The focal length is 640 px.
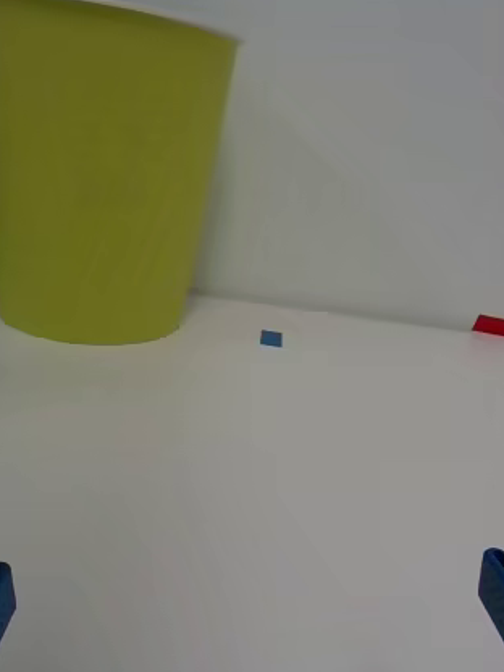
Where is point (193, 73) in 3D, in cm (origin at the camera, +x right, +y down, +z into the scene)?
(-4.0, -17.6, 44.0)

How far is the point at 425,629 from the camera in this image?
0.836ft

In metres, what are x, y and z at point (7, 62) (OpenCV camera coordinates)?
(-0.157, -0.175, 0.418)

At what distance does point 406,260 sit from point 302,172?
5.45 inches

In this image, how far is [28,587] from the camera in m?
0.25

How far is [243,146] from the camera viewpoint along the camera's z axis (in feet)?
1.99

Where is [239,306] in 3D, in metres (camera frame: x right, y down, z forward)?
(-0.012, -0.029, 0.646)

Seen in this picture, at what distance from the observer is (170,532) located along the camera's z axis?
0.29 m

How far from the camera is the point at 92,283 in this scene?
0.47m

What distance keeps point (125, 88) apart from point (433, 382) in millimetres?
322

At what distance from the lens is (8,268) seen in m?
0.49

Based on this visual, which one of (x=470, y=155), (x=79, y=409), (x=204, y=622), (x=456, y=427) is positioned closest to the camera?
(x=204, y=622)

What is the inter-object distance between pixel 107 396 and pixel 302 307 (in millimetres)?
305

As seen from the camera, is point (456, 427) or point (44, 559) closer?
point (44, 559)

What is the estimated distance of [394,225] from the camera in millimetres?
637

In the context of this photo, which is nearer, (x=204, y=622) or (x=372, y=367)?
(x=204, y=622)

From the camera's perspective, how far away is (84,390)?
1.371 ft

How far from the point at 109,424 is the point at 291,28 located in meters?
0.39

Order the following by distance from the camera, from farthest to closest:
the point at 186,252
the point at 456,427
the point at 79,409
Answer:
the point at 186,252
the point at 456,427
the point at 79,409

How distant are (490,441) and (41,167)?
361mm

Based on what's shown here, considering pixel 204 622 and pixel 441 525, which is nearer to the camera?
pixel 204 622

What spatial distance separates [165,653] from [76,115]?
337mm

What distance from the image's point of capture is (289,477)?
0.35 metres
